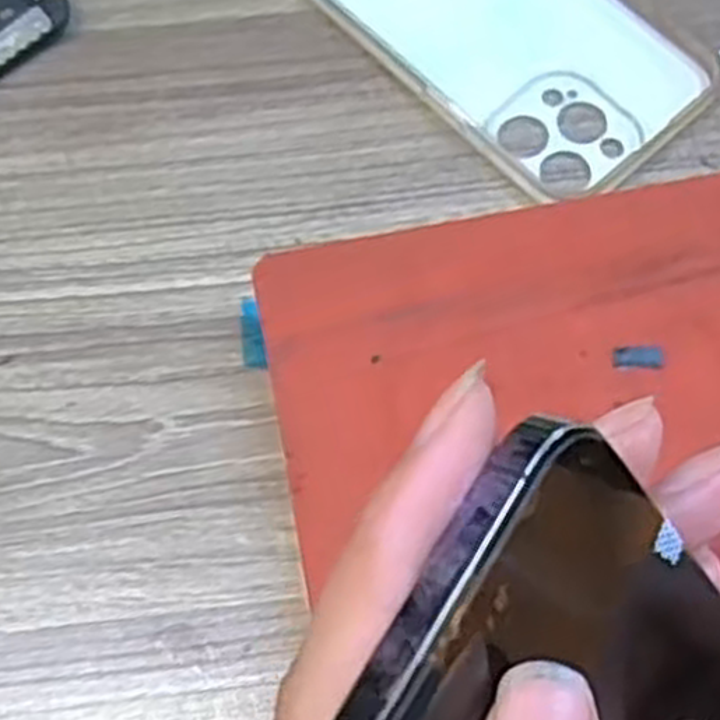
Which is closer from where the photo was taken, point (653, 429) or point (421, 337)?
point (653, 429)

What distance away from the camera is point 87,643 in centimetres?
31.7

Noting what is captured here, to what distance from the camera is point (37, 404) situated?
346 mm

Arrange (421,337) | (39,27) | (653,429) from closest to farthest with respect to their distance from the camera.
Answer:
(653,429), (421,337), (39,27)

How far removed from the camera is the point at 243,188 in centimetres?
37.0

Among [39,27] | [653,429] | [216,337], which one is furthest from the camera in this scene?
[39,27]

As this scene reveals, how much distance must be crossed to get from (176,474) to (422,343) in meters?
0.087

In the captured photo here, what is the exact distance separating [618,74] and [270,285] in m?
0.148

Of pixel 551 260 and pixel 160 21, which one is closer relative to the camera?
pixel 551 260

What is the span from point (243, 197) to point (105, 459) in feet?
0.313

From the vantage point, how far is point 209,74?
388mm

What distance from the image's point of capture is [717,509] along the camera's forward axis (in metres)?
0.200

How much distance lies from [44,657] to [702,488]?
0.201m

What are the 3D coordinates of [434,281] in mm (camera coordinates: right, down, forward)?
(21, -22, 310)

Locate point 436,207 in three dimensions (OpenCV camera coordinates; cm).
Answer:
(2.5, -4.9, 36.6)

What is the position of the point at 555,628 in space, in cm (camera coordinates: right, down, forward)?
(5.0, 6.9, 28.2)

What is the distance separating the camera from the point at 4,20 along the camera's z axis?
0.388 m

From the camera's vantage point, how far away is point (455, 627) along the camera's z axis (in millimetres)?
151

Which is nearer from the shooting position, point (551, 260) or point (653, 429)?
point (653, 429)

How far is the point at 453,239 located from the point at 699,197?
7.1 cm

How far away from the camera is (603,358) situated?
301 mm

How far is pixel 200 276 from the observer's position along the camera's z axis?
0.359m

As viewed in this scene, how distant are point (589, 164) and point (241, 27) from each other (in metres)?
0.129
